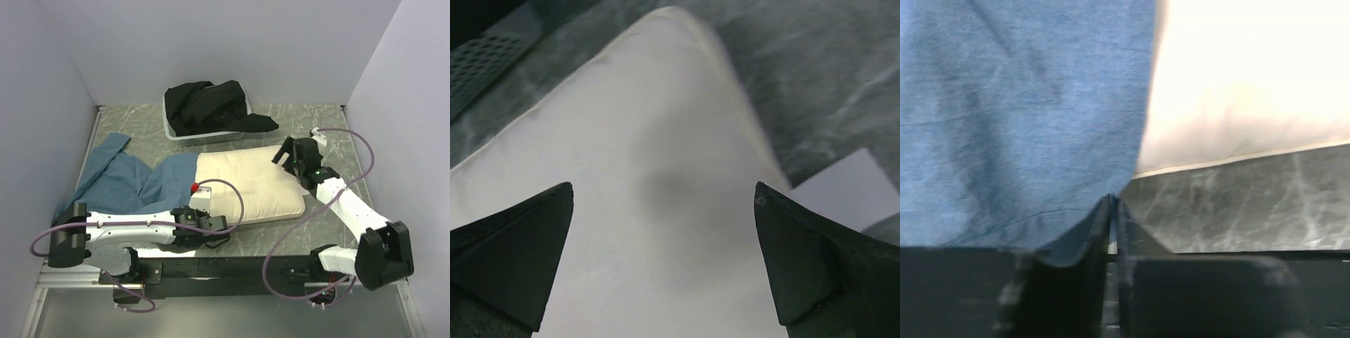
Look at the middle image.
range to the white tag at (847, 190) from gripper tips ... 15.8 cm
